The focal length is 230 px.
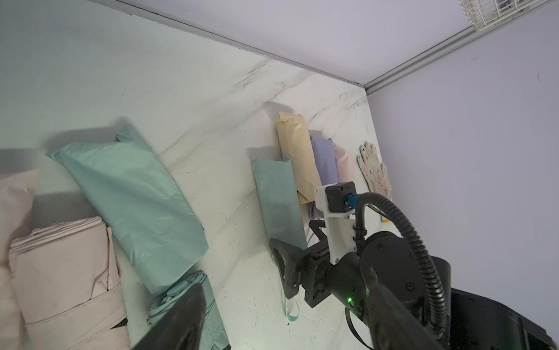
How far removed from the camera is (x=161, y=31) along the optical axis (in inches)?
13.39

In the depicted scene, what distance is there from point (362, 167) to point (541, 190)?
0.420 m

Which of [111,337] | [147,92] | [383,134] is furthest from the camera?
[383,134]

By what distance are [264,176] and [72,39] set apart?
0.921ft

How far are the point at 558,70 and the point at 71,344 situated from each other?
3.046 ft

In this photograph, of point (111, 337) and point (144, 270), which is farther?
point (144, 270)

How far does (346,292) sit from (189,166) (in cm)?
25.6

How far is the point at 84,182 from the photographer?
25.3 centimetres

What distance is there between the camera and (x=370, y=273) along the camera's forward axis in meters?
0.208

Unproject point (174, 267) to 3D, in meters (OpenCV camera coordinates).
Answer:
(-0.120, 0.099, 0.274)

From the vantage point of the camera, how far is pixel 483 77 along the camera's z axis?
0.573 m

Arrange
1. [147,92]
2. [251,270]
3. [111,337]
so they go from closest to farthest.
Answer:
[111,337], [147,92], [251,270]

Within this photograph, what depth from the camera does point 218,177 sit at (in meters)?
0.354

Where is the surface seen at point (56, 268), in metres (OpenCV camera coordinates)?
(-0.185, 0.072, 0.202)

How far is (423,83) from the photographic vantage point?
2.205ft

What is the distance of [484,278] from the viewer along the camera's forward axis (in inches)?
24.38

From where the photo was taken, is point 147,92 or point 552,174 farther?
point 552,174

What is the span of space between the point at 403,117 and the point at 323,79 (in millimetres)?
316

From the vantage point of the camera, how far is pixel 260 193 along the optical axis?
38.3 centimetres

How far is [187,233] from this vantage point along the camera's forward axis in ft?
0.960

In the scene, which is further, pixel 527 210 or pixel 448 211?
pixel 448 211

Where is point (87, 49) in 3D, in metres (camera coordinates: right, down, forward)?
(-0.228, -0.140, 0.279)

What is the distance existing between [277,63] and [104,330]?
1.566 feet
